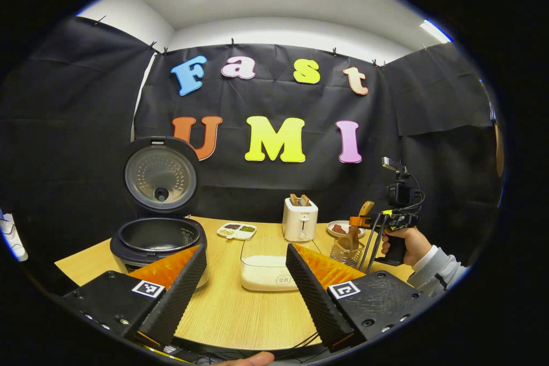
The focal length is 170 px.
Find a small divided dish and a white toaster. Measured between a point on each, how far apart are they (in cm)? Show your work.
Small divided dish: pixel (236, 230), depth ≈ 67.9 cm
White toaster: pixel (299, 223), depth ≈ 56.4 cm
Gap across the image ≈ 24.2 cm
Depth gap = 67.9 - 56.4 = 11.5 cm
Total distance = √(gap across the image² + depth gap²) = √(24.2² + 11.5²) = 26.8 cm
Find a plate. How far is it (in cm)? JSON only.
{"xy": [342, 223], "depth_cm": 70.2}
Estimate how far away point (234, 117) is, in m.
0.918
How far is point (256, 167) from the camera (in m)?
0.913
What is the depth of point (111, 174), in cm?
74.5
